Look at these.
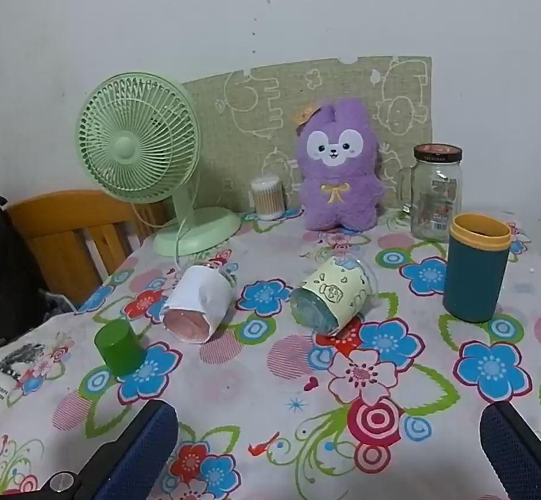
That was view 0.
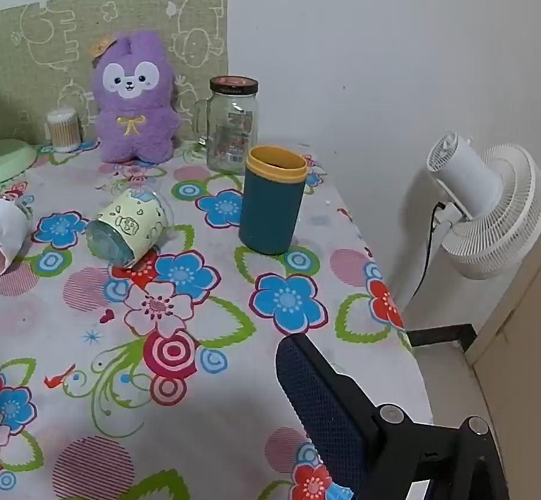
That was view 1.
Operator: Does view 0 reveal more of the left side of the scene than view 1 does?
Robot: Yes.
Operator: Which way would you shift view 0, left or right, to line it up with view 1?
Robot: Left.
